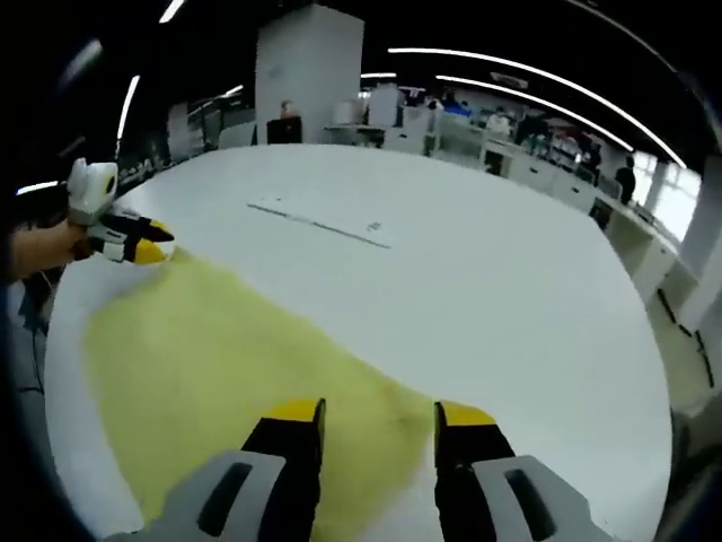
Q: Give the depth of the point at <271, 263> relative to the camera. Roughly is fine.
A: approximately 25 cm
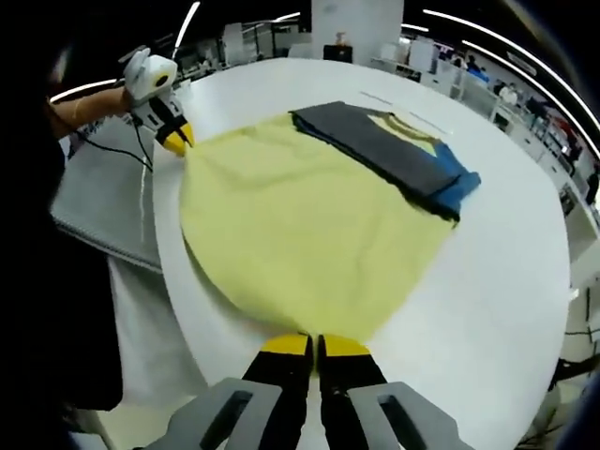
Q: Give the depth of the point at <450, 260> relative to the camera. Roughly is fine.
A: approximately 17 cm
